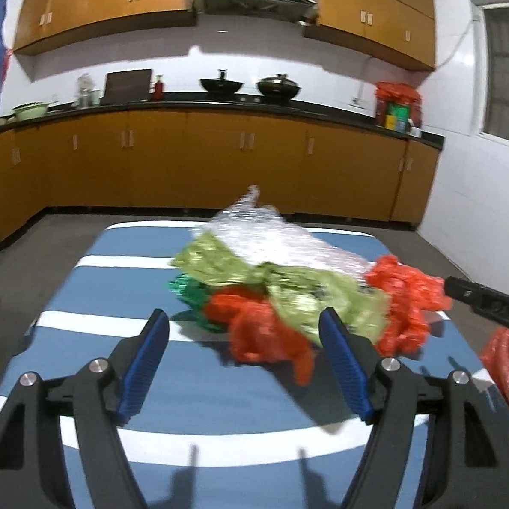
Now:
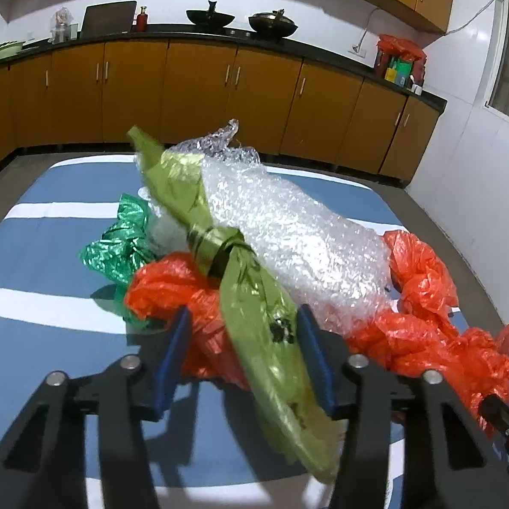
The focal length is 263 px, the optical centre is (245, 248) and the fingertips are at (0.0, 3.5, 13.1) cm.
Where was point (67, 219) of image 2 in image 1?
[135, 268]
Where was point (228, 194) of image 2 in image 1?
[259, 247]
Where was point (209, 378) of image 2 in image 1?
[258, 363]
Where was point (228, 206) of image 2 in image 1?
[260, 255]
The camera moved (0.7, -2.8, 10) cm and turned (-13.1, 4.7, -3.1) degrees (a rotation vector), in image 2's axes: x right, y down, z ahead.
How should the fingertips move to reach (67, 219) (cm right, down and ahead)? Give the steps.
Match in image 1: (135, 268)
Lens distortion: too large to triangulate
Estimated depth ≈ 23.3 cm
Right of the camera ≈ -19.0 cm
Down from the camera ≈ -3.0 cm
Offset = (right, down, depth) - fingertips = (-19.0, -3.0, 23.3) - (0.0, 3.5, 13.1) = (-19.0, -6.5, 10.2) cm
Between the fingers? no
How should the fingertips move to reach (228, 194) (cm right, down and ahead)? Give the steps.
Match in image 1: (259, 247)
Lens distortion: too large to triangulate
Estimated depth ≈ 15.8 cm
Right of the camera = (x - centre x) · depth / focal length = (228 - 245) · 15.8 / 263 = -1.0 cm
Down from the camera = (y - centre y) · depth / focal length = (194 - 248) · 15.8 / 263 = -3.2 cm
Offset = (right, down, depth) - fingertips = (-1.0, -3.2, 15.8) - (0.0, 3.5, 13.1) = (-1.0, -6.7, 2.7) cm
Between the fingers? no
